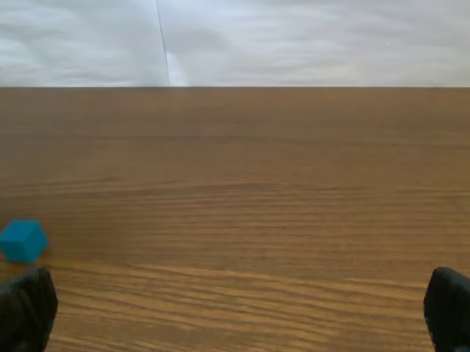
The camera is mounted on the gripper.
(1) Current distance from fingertips to the blue cube at x=21, y=240 (cm)?
Solution: It's 29.9 cm.
